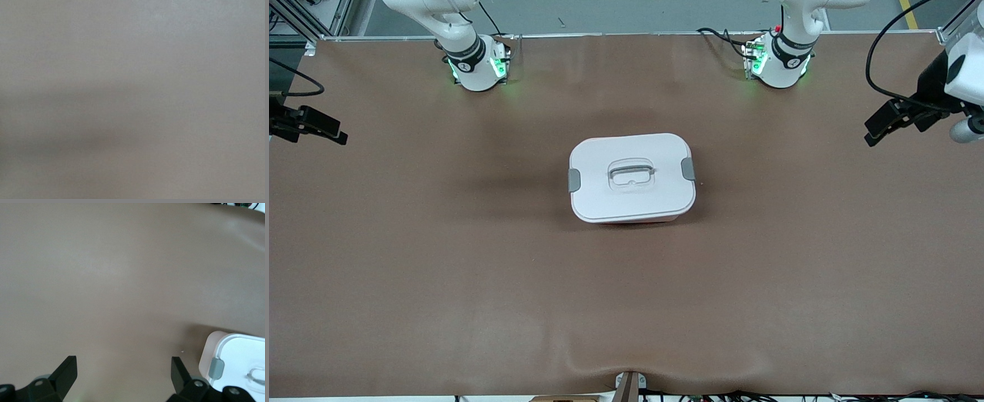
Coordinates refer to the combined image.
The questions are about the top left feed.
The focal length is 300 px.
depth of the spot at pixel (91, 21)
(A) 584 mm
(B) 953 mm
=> (A) 584 mm
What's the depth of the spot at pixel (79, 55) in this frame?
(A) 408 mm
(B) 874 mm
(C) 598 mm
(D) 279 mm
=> (C) 598 mm
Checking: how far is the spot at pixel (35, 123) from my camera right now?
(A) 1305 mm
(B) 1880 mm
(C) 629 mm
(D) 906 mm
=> (C) 629 mm
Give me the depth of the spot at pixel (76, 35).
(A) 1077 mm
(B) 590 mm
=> (B) 590 mm
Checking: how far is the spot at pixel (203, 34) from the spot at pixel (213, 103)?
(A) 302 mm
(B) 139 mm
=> (B) 139 mm
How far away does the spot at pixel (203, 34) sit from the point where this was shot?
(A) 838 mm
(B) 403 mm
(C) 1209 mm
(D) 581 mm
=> (D) 581 mm
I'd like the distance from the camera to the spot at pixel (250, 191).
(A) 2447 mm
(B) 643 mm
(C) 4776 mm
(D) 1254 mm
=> (B) 643 mm
